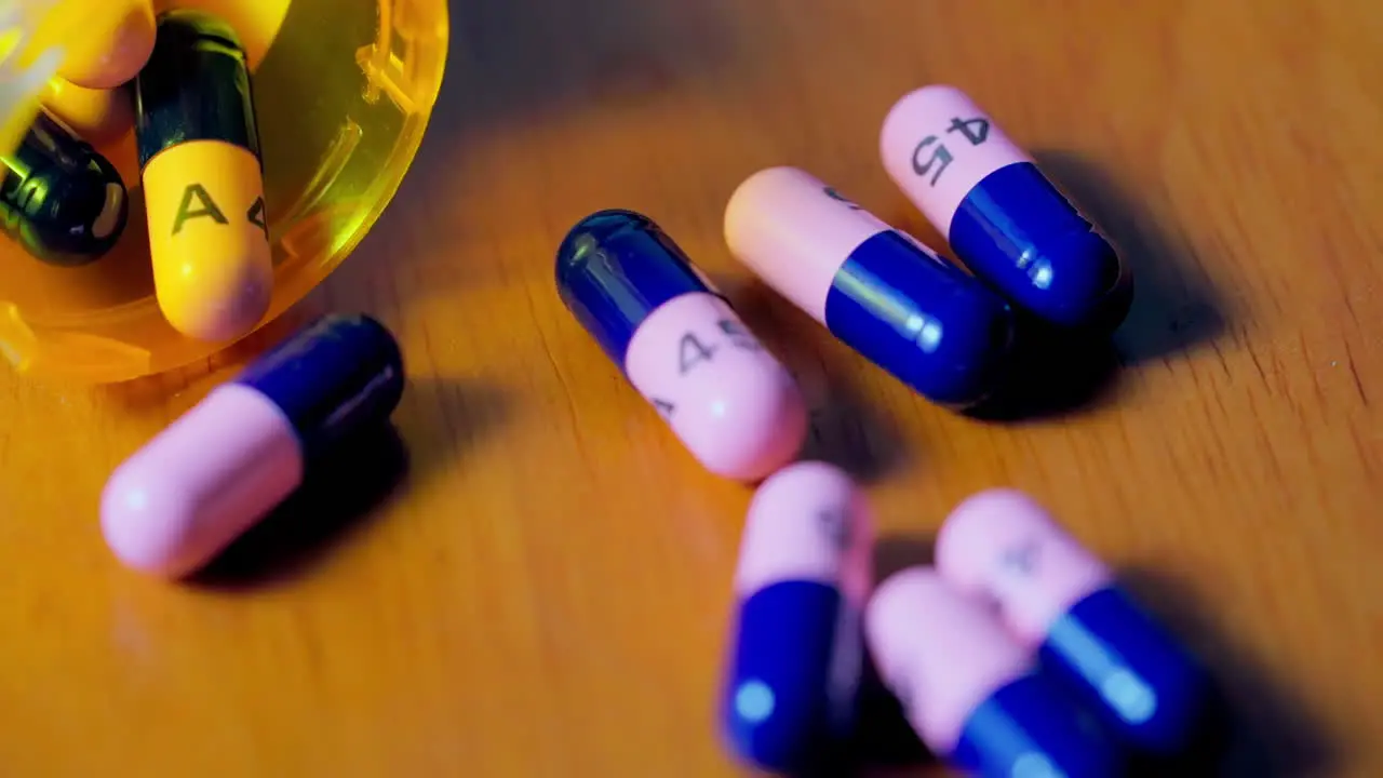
the pink and blue capsule at (800,620) z-depth ... 95 mm.
Euclidean the dark blue capsule half at (920,320)–the pink and blue capsule at (800,620) ... 19 mm.
more remote of the dark blue capsule half at (920,320) and point (1068,34) ... Point (1068,34).
camera depth of point (914,32) ... 131 mm.
point (1373,66) camera distance ... 127 mm.
